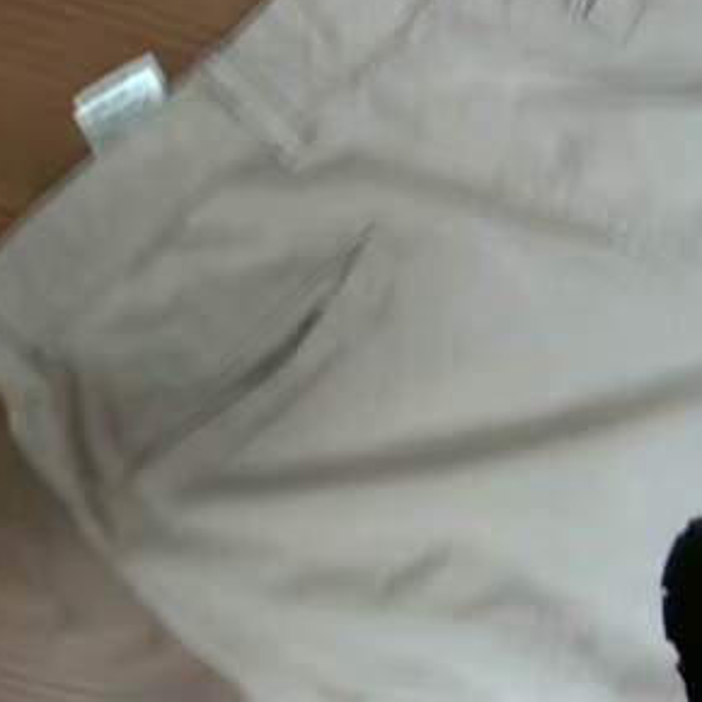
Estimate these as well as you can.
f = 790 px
Input: Camera distance of the beige shorts?
Output: 12.7 inches.
Input: For a 0.44 inches opening, is the small white label narrow enough?
Output: No.
Input: What's the end-to-end length of the small white label?
Output: 1.5 inches.
Input: Give the depth of the small white label relative to the camera.
Output: 12.4 inches.
